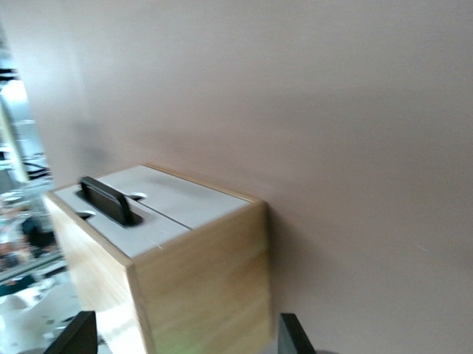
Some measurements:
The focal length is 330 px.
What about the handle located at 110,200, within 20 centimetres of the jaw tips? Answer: No.
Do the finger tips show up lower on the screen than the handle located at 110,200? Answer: Yes.
